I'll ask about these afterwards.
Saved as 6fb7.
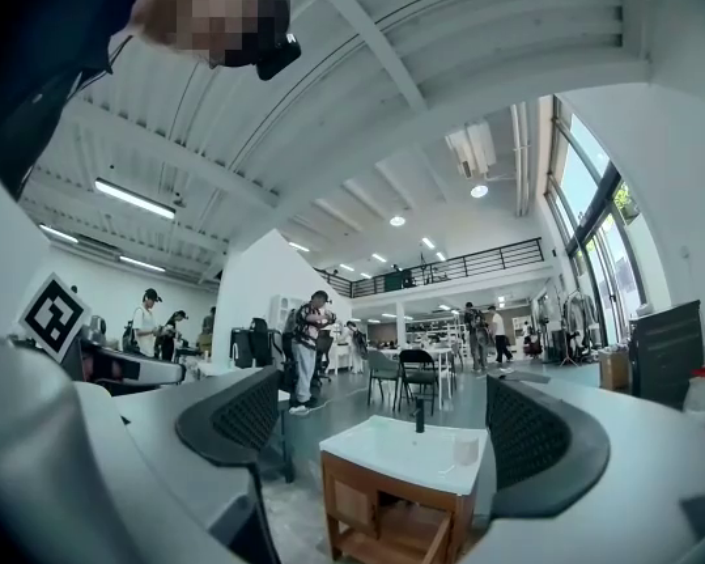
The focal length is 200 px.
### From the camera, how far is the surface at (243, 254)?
3.4 meters

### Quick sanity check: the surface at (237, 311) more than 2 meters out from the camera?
yes

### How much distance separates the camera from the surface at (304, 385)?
2.4 meters

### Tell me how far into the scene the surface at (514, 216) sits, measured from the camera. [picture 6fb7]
4.9 meters

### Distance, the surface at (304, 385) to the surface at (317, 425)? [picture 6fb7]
0.7 meters

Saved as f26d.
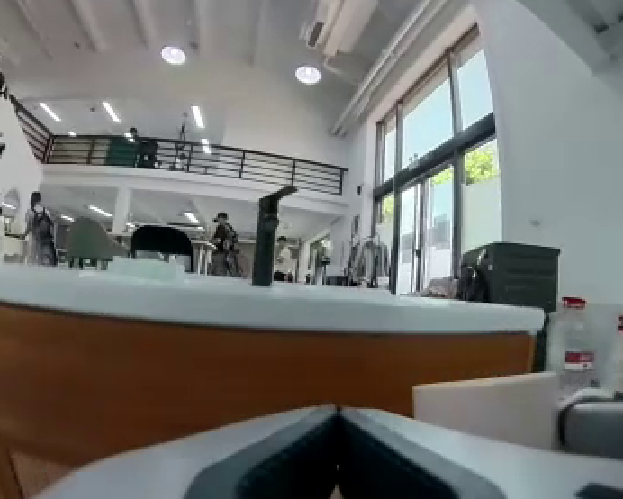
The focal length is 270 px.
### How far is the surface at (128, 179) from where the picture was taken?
5.2 meters

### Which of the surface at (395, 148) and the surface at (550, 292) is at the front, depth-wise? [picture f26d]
the surface at (550, 292)

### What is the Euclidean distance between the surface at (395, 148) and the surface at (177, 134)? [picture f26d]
4.8 meters

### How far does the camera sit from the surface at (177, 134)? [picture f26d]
5.8 meters

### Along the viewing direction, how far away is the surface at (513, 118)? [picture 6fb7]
2.4 meters

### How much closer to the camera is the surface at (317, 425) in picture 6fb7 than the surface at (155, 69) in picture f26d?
3.6 meters

